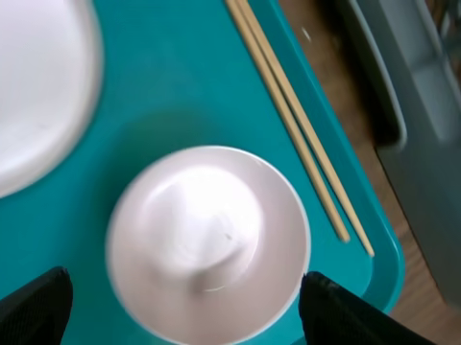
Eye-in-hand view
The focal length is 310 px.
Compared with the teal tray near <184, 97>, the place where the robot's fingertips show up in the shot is lower.
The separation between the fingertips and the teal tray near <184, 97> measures 6.1 inches.
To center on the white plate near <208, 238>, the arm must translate right.
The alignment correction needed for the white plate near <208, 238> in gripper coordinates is 0.6 inches to the right and 2.4 inches down.
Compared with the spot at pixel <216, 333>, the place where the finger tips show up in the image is higher.
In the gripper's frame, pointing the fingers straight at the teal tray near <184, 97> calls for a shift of 0.1 inches to the left and 0.9 inches up.
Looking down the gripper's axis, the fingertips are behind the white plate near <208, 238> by 4.0 inches.
